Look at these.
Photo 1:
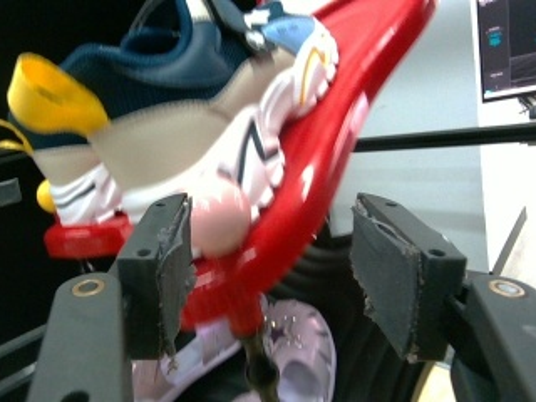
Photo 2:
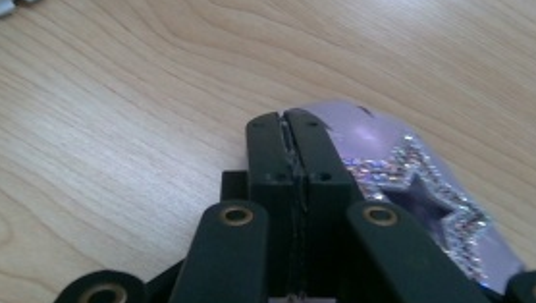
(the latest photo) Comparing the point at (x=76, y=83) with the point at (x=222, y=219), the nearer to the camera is the point at (x=222, y=219).
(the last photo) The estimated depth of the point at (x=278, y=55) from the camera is 18 centimetres.
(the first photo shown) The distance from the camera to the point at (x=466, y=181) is 152 centimetres.
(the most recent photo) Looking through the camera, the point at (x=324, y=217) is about 8 centimetres away.
